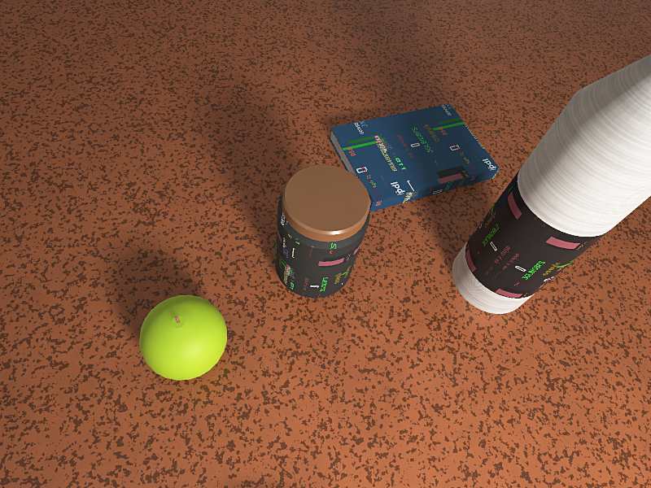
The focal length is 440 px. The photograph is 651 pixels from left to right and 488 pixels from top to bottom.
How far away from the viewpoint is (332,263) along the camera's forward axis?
15.85 inches

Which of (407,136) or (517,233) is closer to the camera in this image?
(517,233)

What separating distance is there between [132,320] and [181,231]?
0.363 feet

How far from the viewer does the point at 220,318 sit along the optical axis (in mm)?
393

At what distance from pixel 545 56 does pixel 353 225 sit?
0.619 m

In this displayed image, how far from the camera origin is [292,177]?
0.392 metres

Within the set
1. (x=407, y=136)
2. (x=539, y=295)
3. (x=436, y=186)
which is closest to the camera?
(x=539, y=295)

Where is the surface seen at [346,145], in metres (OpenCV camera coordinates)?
(0.027, -0.127, 0.568)

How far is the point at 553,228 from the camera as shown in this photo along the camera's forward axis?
35.7cm

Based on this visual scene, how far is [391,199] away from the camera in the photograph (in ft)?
1.755

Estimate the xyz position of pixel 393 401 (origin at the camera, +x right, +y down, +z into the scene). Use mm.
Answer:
(65, 150, 421)

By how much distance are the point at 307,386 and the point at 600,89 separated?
33.6 cm

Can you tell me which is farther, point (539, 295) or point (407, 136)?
point (407, 136)

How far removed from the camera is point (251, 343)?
1.423ft

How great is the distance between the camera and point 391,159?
56.4 centimetres

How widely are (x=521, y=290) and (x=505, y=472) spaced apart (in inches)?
6.60

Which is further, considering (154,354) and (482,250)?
(482,250)

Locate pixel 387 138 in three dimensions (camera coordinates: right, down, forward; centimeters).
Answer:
(8.2, -13.9, 58.4)

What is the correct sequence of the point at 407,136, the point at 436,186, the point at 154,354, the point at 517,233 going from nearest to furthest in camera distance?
1. the point at 154,354
2. the point at 517,233
3. the point at 436,186
4. the point at 407,136

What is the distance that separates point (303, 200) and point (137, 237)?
213 mm

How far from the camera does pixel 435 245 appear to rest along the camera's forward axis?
52.5 cm

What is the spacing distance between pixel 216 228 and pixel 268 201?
2.80 inches

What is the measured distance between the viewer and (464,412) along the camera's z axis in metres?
0.423
